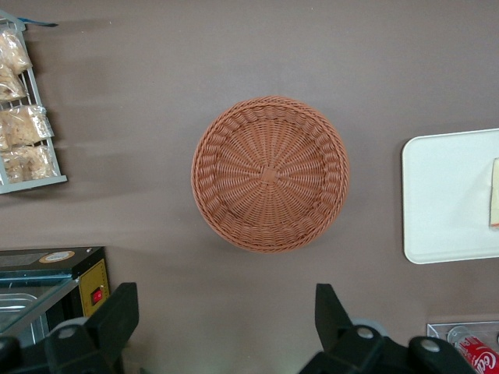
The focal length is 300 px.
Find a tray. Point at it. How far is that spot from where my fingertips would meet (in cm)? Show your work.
Where the fingertips would meet: pixel (229, 287), depth ≈ 16.3 cm
Tray: pixel (444, 195), depth ≈ 61.2 cm
Ahead = object depth − fingertip depth = 61.2 − 16.3 = 44.9 cm
Right of the fingertips ≈ 40.5 cm
Down from the fingertips ≈ -4.4 cm
Straight-line distance = √(ahead² + right² + down²) = √(44.9² + 40.5² + (-4.4)²) = 60.6 cm
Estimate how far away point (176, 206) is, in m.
0.633
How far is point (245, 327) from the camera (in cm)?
67.5
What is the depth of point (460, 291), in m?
0.647
